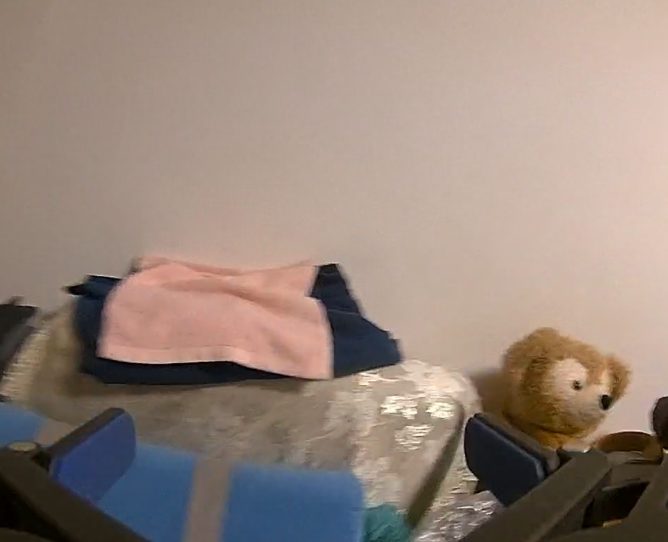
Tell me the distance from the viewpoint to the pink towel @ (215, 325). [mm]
665 mm.

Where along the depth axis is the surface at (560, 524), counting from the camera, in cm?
6.7 cm.

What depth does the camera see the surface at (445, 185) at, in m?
0.887 m.

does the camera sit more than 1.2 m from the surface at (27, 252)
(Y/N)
N.

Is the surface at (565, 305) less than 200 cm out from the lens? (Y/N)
Y.

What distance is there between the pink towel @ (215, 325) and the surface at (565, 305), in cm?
66.5 cm.

